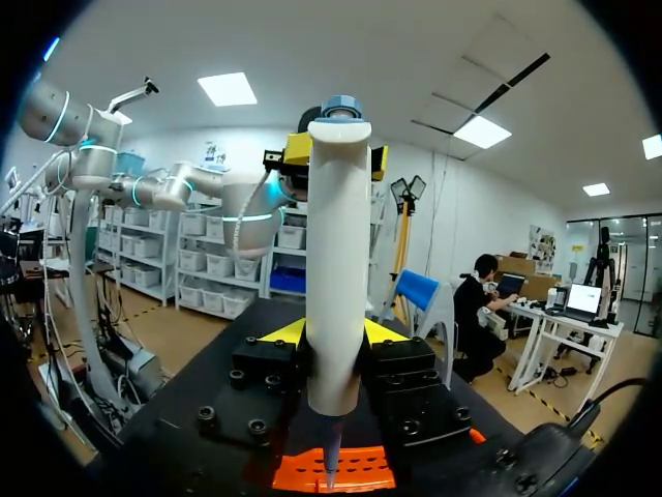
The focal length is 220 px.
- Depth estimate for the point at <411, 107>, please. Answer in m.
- around 1.963 m
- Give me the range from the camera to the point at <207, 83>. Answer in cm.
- around 159.2 cm
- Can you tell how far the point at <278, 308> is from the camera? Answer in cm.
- around 93.8 cm
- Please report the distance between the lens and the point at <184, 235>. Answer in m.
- around 2.081 m
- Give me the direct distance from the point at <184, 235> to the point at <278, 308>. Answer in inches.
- around 74.9 in
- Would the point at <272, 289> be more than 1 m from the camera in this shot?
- yes
